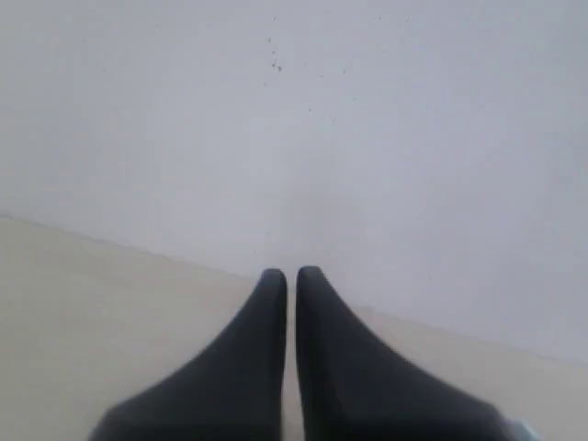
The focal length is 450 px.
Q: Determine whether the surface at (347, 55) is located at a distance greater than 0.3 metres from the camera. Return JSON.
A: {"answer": true}
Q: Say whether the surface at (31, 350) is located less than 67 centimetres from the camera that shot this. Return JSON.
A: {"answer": true}
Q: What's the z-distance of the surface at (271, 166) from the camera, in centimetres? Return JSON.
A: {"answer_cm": 65.6}
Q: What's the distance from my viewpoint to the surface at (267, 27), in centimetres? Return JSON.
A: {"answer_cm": 58.5}
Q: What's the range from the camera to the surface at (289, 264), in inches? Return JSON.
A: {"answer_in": 28.2}
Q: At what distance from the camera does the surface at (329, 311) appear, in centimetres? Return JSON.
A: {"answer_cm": 9.0}
